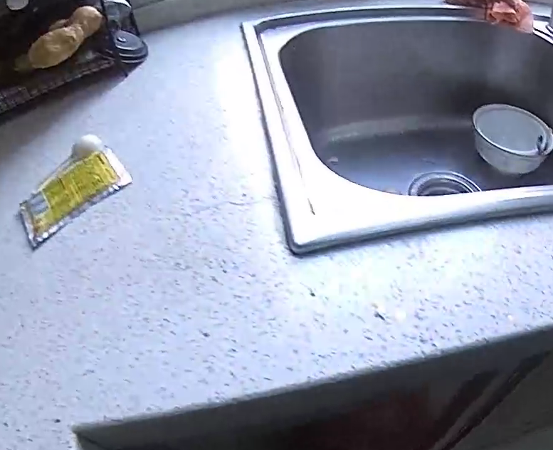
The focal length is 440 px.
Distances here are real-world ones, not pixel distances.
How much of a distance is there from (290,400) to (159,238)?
147mm

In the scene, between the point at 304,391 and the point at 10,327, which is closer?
the point at 304,391

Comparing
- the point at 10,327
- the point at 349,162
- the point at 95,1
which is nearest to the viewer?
the point at 10,327

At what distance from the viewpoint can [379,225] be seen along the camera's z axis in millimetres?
273

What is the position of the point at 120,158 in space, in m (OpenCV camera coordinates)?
(-0.139, -0.065, 0.374)

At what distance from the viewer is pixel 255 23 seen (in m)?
0.528

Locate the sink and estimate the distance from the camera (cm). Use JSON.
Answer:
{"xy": [457, 100], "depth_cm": 61.9}

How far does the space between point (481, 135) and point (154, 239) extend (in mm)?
449

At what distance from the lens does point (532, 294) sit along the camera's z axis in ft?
0.761

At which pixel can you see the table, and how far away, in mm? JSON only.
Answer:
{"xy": [173, 311], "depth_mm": 258}

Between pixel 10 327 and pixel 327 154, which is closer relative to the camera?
pixel 10 327

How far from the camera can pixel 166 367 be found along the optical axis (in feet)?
0.766

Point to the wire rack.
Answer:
[14,98]

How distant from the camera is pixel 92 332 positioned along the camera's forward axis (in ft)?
0.844

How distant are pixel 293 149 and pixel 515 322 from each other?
210 mm

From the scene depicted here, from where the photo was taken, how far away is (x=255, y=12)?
0.567 meters

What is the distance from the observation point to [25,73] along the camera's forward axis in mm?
464

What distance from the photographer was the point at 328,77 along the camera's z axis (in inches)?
22.58

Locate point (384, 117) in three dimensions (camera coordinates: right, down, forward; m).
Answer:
(0.157, -0.168, 0.634)

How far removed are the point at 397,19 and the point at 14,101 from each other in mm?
493
